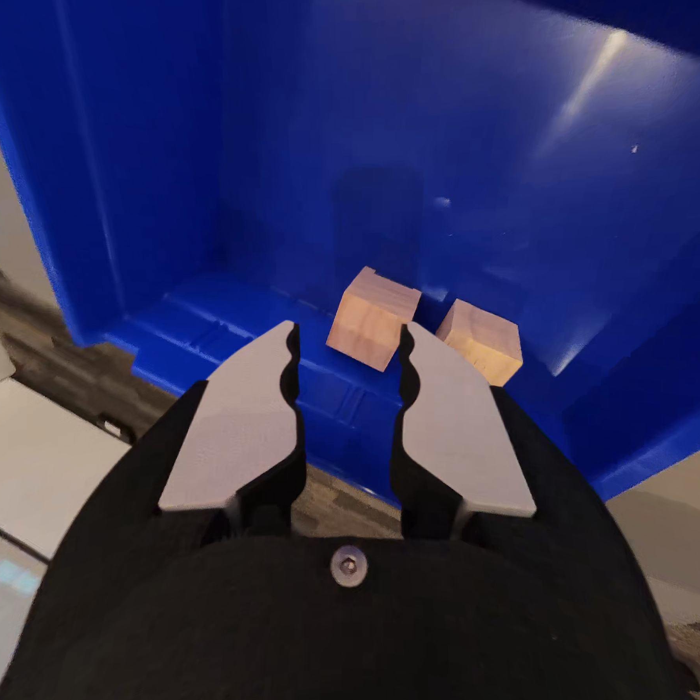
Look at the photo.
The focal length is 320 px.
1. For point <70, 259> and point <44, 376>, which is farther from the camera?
point <44, 376>
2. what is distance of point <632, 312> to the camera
roughly 15.9 cm
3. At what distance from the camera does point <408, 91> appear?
roughly 14.1 cm
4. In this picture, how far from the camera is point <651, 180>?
roughly 13.0 cm
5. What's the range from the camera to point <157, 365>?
roughly 16.2 cm
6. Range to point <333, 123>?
roughly 15.8 cm
